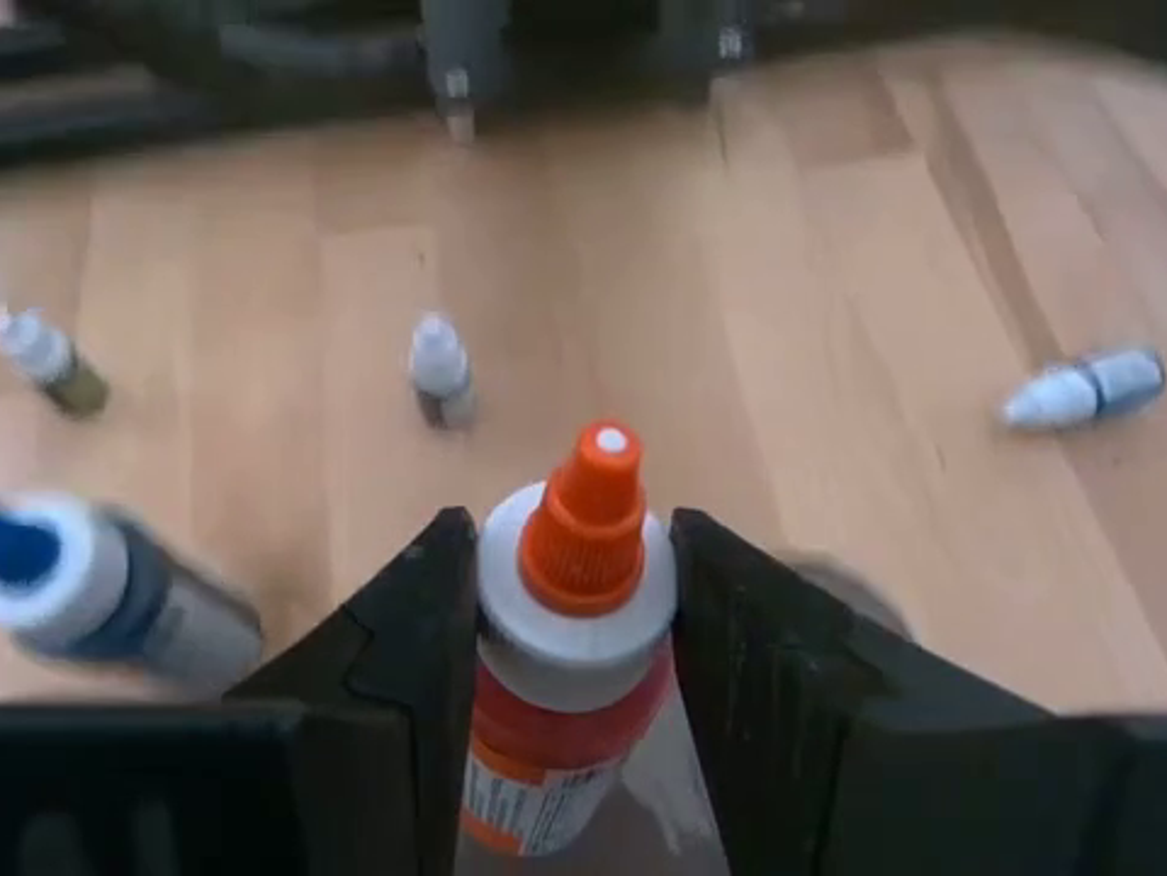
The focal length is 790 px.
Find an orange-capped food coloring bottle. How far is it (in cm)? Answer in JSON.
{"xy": [577, 568], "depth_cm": 9.0}
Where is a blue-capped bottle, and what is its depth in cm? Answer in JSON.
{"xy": [81, 585], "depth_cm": 15.5}
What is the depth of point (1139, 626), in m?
0.23
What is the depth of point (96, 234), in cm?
31.7
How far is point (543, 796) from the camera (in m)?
0.12
